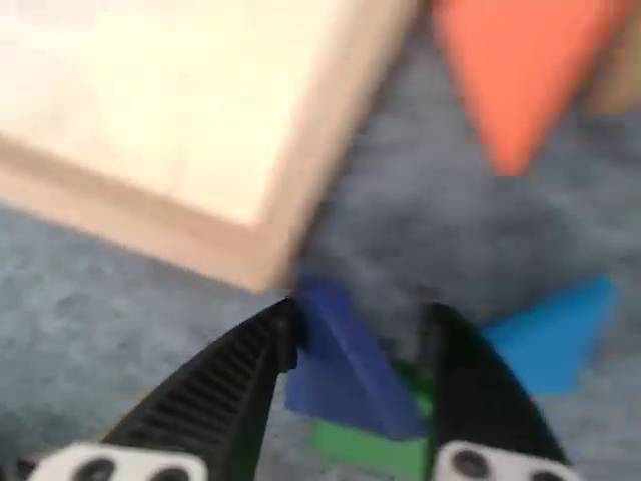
<question>Has the surface at 489,127 got more than 60 millimetres of space between it and the camera? True or false?</question>
<answer>true</answer>
<question>So how far away from us is the surface at 541,263 in this picture, in millimeters?</question>
<answer>about 107 millimetres</answer>
<question>Depth to the surface at 130,239, please. I need it in millimeters.</question>
<answer>about 104 millimetres</answer>
<question>Compute the norm of the vector from the surface at 491,185 to the surface at 541,263. I need it in millimeters.</question>
<answer>about 25 millimetres</answer>
<question>How much farther into the scene does the surface at 143,269 lie than the surface at 616,155, in millimeters?</question>
<answer>about 27 millimetres</answer>
